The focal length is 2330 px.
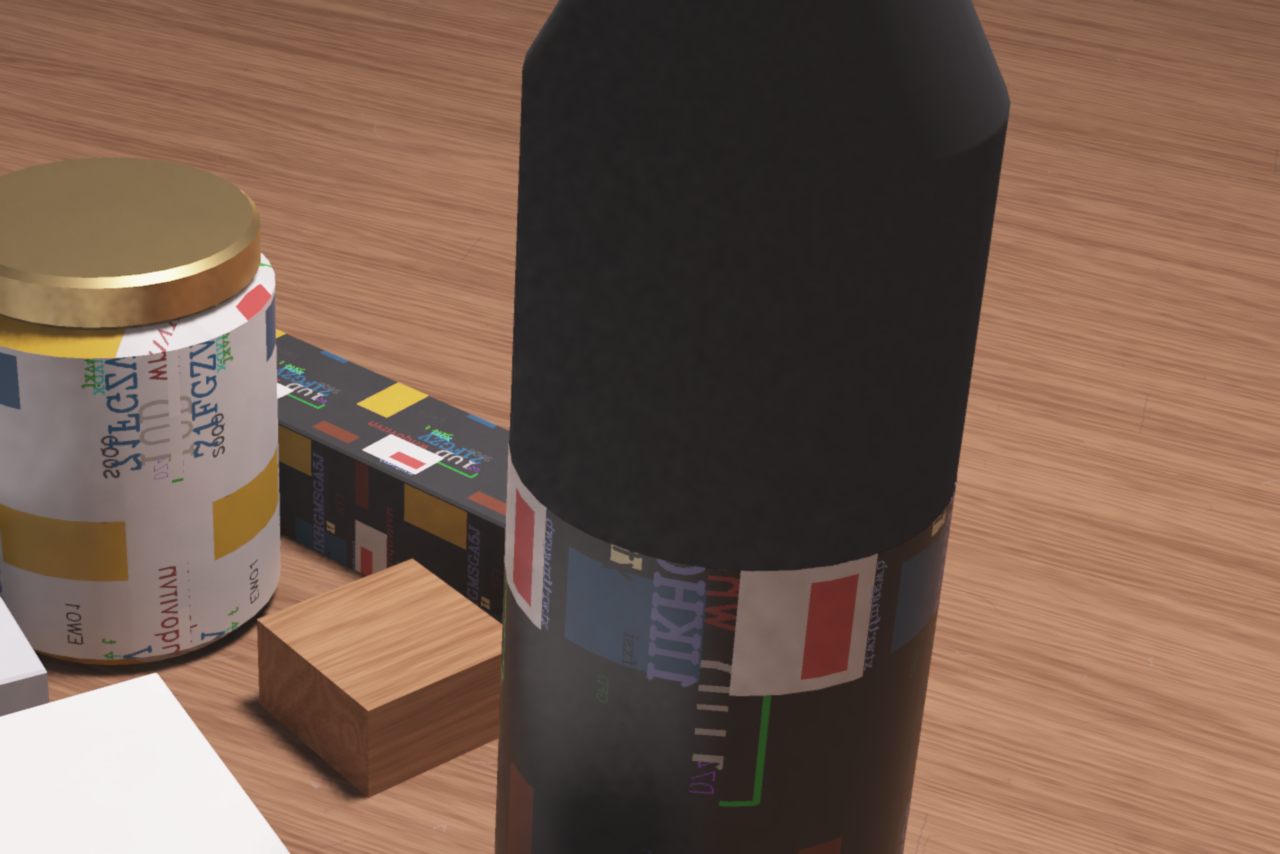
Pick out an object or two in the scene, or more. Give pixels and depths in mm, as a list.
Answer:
- block [384,675]: 604 mm

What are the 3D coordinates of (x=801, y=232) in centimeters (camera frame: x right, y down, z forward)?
(2.7, -3.2, 38.9)

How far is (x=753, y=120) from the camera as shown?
0.383m

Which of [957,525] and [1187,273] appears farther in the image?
[1187,273]

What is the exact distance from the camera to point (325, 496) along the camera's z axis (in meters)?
0.691

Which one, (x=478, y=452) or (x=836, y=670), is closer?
(x=836, y=670)

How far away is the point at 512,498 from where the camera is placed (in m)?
0.452

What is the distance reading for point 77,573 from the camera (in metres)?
0.626

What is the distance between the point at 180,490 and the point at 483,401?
7.34 inches

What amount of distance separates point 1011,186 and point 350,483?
40.4 centimetres

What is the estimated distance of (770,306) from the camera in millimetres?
395

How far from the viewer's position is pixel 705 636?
0.428 metres

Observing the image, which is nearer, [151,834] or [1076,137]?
[151,834]

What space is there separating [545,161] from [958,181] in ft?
0.235

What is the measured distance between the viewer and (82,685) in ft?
2.096

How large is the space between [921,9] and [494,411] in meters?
0.412

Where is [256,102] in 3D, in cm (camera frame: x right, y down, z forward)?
(-16.7, -14.1, 101.7)

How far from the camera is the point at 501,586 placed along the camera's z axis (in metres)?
0.658
